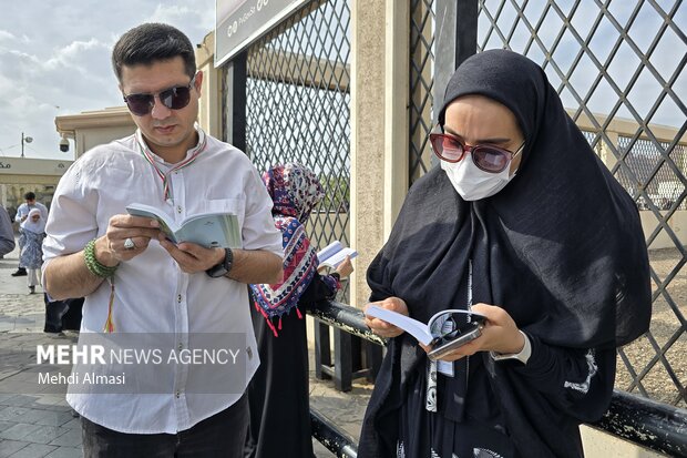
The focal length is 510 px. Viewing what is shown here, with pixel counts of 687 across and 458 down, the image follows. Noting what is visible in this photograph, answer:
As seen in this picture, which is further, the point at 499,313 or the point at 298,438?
the point at 298,438

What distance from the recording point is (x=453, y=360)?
1.16 metres

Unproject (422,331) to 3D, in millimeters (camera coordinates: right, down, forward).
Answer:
(172, 221, 1106)

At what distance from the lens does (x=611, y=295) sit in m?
1.00

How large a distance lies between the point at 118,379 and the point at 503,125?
4.14 ft

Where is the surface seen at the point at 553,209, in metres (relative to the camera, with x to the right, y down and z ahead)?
(0.45, -0.04, 1.08)

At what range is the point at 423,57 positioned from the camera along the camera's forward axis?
366 centimetres

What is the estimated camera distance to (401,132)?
3.70 meters

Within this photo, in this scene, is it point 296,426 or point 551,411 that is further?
point 296,426

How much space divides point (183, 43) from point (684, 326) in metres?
2.15

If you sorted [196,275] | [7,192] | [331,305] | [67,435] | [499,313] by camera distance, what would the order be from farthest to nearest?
[7,192] → [67,435] → [331,305] → [196,275] → [499,313]

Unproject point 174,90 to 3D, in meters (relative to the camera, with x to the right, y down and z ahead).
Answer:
(-0.50, -0.41, 1.51)

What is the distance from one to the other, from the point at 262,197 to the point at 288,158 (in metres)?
3.79

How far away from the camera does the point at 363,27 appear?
13.2ft

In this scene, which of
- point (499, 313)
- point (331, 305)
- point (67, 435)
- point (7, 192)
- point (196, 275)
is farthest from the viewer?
point (7, 192)

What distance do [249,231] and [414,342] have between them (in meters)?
0.67

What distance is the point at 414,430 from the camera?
4.24 ft

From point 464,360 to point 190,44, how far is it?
123 cm

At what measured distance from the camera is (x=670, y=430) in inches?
40.1

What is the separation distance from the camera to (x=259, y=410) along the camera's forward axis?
2771 mm

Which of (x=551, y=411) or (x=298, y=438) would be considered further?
(x=298, y=438)

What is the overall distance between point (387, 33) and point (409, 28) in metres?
0.16

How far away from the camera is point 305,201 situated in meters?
2.72
